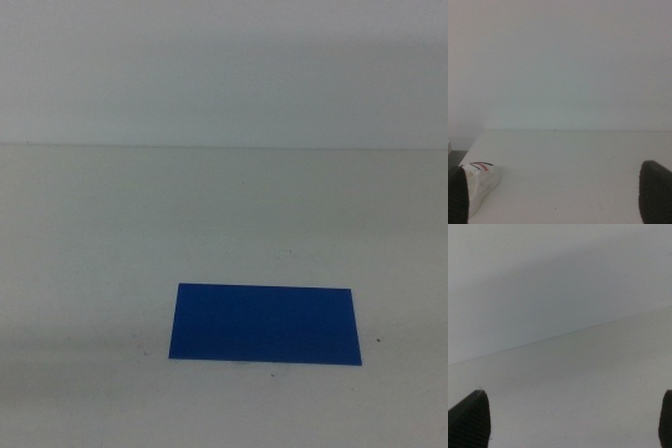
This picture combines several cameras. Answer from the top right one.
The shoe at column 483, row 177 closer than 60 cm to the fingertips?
yes

